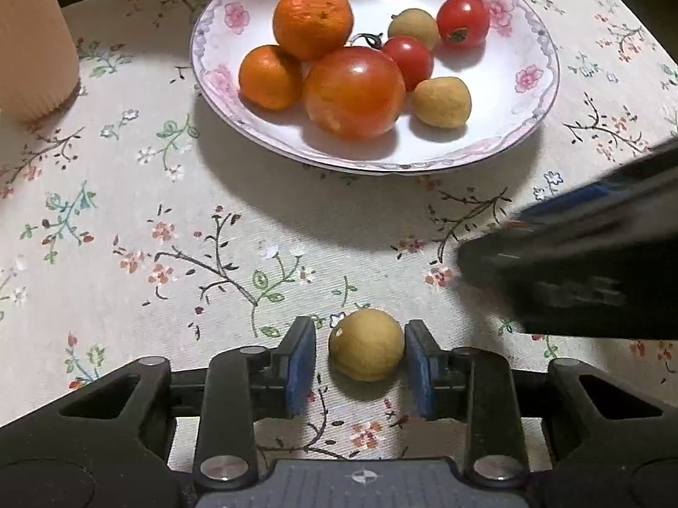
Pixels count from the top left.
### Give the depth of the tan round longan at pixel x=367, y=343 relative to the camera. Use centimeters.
14.7 centimeters.

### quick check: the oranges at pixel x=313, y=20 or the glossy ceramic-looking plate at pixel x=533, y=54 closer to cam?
The oranges.

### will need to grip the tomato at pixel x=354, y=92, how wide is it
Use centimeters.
4.2 centimeters.

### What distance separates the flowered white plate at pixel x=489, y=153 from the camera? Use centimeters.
17.2 centimeters.

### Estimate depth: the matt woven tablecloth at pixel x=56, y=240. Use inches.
7.0 inches.

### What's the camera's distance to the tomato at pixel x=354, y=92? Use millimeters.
178 millimeters.

